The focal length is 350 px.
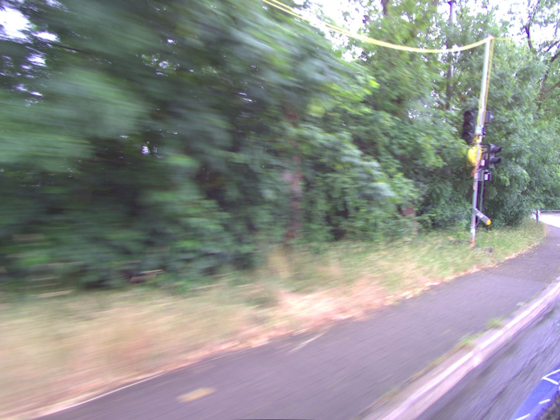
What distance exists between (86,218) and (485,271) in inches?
306

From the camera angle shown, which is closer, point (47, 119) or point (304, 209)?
point (47, 119)

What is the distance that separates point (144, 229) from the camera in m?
4.42

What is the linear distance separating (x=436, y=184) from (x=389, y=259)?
5.59 meters

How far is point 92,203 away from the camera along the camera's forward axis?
4.43 meters

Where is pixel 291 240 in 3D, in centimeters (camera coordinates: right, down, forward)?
(21, 54, 633)

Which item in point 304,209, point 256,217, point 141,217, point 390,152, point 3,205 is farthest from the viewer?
point 390,152

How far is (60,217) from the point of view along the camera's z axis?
4.15 metres

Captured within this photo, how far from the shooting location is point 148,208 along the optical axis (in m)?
4.33

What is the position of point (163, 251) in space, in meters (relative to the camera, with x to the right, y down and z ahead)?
(-1.58, 0.54, 4.72)

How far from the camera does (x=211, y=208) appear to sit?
4.69 metres

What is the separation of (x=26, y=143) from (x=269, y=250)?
4.21 m

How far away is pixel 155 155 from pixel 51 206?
4.61 ft

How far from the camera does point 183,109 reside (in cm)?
355

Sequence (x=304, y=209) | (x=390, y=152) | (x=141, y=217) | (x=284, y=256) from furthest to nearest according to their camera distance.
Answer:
(x=390, y=152)
(x=304, y=209)
(x=284, y=256)
(x=141, y=217)

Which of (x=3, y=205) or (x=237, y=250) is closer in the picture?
(x=3, y=205)

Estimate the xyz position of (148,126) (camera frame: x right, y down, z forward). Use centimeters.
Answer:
(-132, -80, 346)

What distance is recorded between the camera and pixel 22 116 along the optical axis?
8.00 feet

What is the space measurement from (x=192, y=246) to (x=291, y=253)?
224 cm

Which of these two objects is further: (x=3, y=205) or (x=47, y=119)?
(x=3, y=205)

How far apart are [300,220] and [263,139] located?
5.93 ft

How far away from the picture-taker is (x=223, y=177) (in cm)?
600

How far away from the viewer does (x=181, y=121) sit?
3535 millimetres
